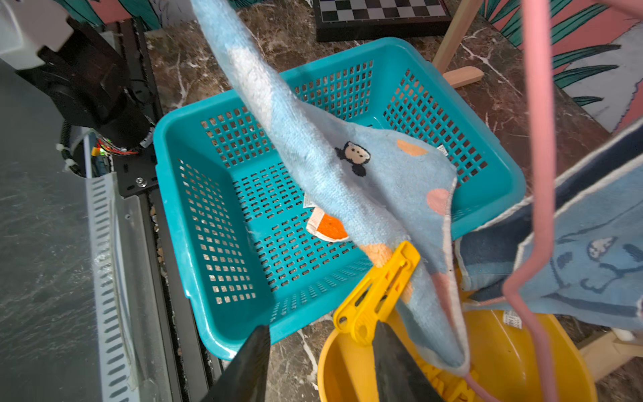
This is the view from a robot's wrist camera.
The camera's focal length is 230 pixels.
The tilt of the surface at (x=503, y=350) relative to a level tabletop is 2°.
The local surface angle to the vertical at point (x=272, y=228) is 89°.
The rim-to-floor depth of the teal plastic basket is 10.5 cm.
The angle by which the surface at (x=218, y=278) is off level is 77°.
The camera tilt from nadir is 24°.
